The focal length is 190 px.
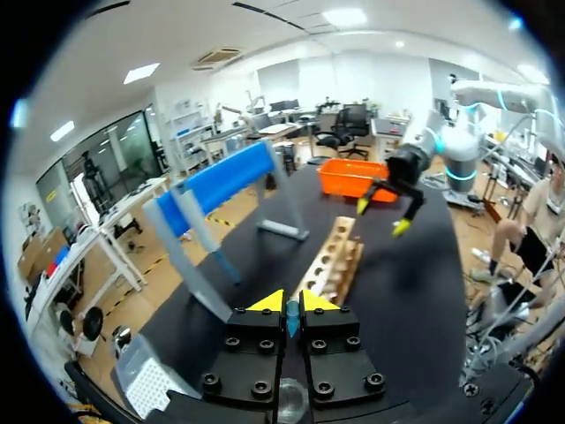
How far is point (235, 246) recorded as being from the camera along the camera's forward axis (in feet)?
1.723

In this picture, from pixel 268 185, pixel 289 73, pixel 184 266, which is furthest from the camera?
pixel 289 73

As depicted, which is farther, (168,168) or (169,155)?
(168,168)

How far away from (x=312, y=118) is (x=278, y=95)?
3736 millimetres

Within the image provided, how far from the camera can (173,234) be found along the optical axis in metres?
0.237

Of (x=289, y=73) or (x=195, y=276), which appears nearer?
(x=195, y=276)

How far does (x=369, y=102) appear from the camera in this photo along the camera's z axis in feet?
10.251

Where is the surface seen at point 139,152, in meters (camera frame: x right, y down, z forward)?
(-4.423, -1.996, 3.794)

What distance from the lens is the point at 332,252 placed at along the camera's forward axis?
1.177ft

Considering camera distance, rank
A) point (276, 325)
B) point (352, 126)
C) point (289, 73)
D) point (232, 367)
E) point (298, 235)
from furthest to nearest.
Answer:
point (289, 73) > point (352, 126) > point (298, 235) > point (276, 325) > point (232, 367)

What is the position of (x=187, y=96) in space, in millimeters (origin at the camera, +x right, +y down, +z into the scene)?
(-2672, -3190, 3453)

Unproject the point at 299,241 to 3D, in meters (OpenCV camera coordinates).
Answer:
(0.021, 0.055, 0.510)

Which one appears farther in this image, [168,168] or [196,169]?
[168,168]

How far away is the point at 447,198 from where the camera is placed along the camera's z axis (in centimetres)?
162.8

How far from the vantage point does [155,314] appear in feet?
1.128

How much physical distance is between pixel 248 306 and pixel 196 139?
4.866m

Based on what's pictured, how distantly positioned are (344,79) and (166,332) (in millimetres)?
5596

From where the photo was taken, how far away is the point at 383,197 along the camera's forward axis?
0.593 meters

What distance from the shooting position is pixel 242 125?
11.036ft

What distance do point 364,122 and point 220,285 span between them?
335.4 cm

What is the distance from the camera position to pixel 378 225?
0.513m

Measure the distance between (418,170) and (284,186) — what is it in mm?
309

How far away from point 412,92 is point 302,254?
5.216 meters
